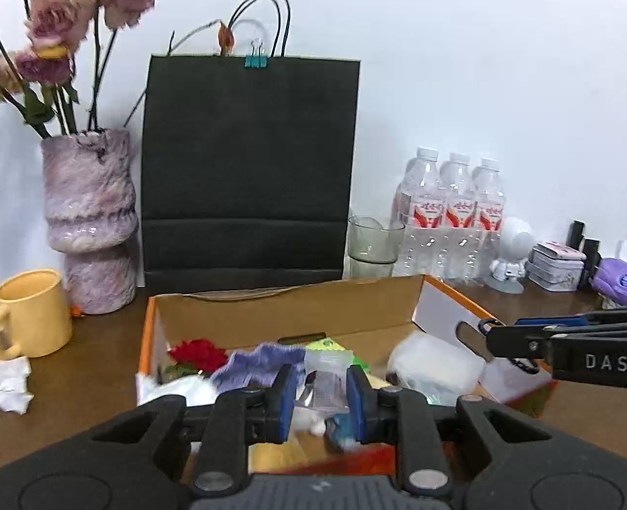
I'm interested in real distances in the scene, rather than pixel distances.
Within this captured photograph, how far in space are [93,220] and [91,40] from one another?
28.9 cm

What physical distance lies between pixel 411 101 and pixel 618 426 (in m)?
0.538

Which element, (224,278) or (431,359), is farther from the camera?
(224,278)

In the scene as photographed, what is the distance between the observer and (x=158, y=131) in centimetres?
38.3

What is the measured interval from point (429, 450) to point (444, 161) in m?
0.584

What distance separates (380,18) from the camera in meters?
0.477

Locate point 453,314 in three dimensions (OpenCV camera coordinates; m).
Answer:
(0.164, 0.068, 0.403)

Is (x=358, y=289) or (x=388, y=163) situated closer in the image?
(x=358, y=289)

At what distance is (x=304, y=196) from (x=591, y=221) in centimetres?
71.8

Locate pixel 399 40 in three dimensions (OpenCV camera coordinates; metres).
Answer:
(0.131, -0.339, 0.495)

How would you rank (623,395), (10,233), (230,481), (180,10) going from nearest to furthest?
(230,481), (623,395), (180,10), (10,233)

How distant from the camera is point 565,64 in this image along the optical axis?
0.544 meters

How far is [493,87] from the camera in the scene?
54.4cm

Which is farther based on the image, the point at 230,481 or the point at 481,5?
the point at 481,5

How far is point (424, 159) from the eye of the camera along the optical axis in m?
0.533

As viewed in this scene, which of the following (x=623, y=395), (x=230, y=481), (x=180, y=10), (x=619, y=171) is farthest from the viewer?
(x=619, y=171)

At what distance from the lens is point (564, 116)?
1.915 ft

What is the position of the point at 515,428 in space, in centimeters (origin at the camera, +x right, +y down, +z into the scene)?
(5.0, 4.2, 7.3)

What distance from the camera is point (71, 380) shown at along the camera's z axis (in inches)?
12.04

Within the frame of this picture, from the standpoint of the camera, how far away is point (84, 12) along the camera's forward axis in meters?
0.249

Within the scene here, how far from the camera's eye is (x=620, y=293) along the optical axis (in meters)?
0.488

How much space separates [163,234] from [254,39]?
304 millimetres

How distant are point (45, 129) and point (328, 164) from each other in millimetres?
362
